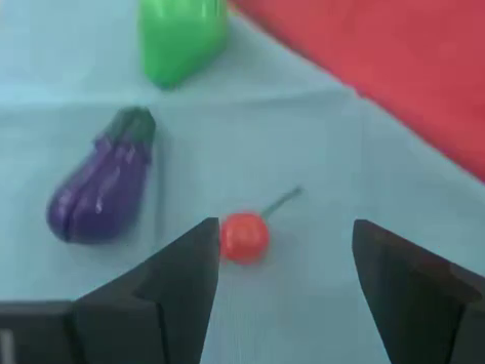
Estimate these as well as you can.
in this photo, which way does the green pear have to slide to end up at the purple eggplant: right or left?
left
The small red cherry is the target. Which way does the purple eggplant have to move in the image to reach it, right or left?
right
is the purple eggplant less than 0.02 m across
no
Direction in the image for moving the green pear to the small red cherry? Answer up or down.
down
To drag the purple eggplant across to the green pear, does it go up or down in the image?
up
